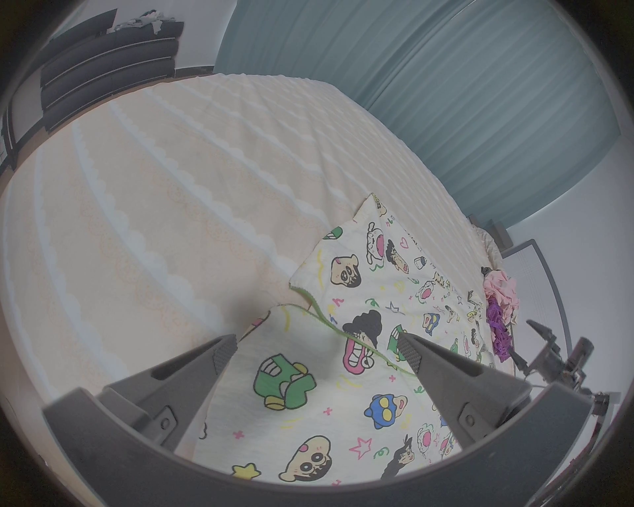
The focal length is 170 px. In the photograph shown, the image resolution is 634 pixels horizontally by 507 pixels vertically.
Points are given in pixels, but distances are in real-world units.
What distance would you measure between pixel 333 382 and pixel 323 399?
0.057 feet

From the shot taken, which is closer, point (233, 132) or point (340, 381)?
point (340, 381)

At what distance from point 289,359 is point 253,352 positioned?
2.8cm

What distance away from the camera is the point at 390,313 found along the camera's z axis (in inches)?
7.53

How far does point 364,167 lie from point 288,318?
0.359m

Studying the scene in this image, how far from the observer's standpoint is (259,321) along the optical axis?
12.5 centimetres

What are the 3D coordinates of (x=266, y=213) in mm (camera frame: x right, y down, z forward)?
(-53, -42, 176)

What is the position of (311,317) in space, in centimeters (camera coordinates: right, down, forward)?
(-0.4, 5.6, 14.5)

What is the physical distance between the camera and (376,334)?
0.170 meters

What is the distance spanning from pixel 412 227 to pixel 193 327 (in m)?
0.407

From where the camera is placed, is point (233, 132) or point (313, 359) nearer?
point (313, 359)

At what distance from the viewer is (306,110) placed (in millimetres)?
369

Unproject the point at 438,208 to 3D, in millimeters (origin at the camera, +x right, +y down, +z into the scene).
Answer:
(479, -176, 576)

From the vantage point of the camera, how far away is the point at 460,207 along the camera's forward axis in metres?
1.266

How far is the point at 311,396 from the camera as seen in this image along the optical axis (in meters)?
0.113

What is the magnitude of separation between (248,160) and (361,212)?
172 millimetres

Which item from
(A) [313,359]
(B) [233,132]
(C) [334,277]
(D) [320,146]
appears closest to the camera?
(A) [313,359]

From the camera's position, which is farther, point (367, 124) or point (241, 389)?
point (367, 124)

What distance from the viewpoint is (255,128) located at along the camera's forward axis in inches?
9.22

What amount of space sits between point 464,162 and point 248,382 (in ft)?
5.662

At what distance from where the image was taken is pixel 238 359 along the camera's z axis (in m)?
0.106

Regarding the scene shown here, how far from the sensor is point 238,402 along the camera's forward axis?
0.089 m

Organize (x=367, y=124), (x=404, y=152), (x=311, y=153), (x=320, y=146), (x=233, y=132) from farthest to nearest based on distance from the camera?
(x=404, y=152)
(x=367, y=124)
(x=320, y=146)
(x=311, y=153)
(x=233, y=132)
